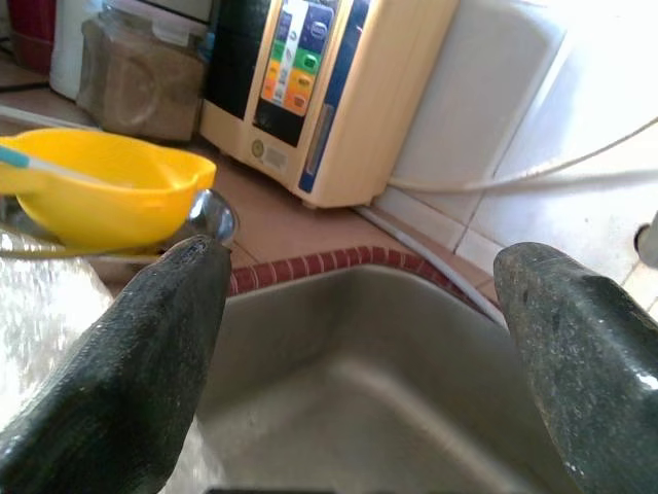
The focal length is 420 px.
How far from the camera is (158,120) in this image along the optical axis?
47.0cm

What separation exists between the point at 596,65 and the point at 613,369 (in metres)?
0.45

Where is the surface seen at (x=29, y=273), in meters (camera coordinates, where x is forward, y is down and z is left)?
(0.176, 0.015, 0.131)

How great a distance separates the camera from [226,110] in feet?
1.57

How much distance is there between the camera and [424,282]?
424 millimetres

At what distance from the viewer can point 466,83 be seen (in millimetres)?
474

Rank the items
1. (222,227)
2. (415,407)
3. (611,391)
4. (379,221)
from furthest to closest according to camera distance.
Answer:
(379,221)
(415,407)
(222,227)
(611,391)

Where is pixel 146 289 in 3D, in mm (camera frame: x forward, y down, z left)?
(69, 9, 31)

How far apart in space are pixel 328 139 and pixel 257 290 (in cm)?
17.0

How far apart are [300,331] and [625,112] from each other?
0.37 metres

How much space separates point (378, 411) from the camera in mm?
432

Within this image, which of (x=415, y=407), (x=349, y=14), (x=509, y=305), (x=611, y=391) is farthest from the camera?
(x=415, y=407)

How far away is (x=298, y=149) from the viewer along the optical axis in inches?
16.46

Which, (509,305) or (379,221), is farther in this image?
(379,221)

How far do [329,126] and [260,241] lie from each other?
132 mm

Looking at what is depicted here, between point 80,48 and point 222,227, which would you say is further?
point 80,48

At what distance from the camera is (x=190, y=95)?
0.48m

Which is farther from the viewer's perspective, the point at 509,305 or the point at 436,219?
the point at 436,219

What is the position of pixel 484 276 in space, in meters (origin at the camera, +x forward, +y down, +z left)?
(0.464, 0.043, -0.177)

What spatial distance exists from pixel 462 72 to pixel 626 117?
176 mm

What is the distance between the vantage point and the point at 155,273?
0.07 metres

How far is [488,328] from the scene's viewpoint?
38.5 cm

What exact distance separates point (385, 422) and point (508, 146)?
1.073 ft
